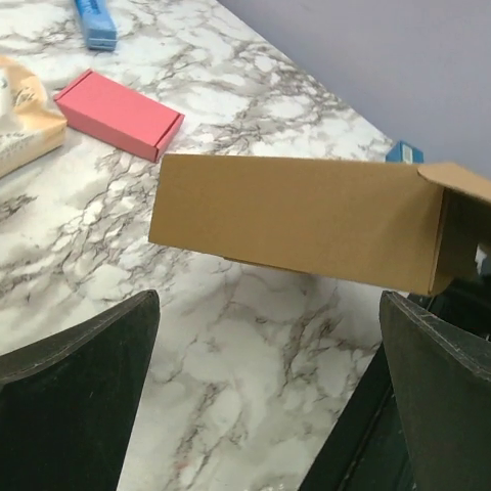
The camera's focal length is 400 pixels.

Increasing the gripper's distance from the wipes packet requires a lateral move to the right.
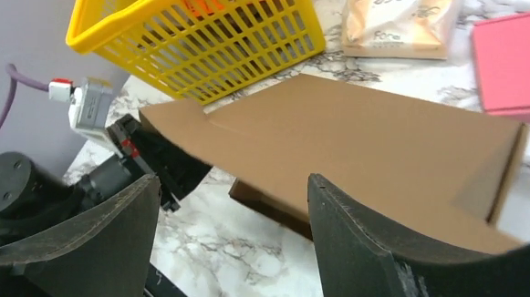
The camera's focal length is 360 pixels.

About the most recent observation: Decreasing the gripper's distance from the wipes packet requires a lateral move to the right.
